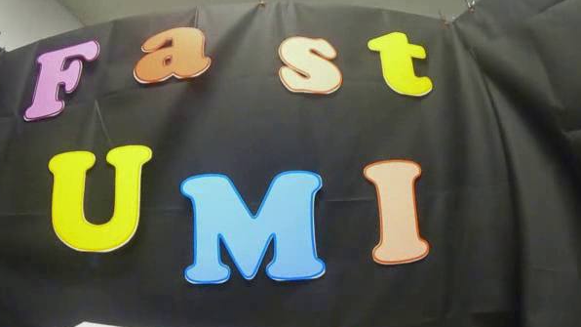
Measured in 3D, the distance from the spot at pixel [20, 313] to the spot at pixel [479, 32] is 174 centimetres.
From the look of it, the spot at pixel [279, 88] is 83 centimetres from the camera.
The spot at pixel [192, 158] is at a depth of 75 centimetres.
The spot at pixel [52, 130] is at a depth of 71 centimetres.
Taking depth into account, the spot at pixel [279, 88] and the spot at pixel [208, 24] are 35 centimetres apart.
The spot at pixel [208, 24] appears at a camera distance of 88 centimetres.
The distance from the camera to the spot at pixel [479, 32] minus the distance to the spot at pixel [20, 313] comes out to 27 centimetres.
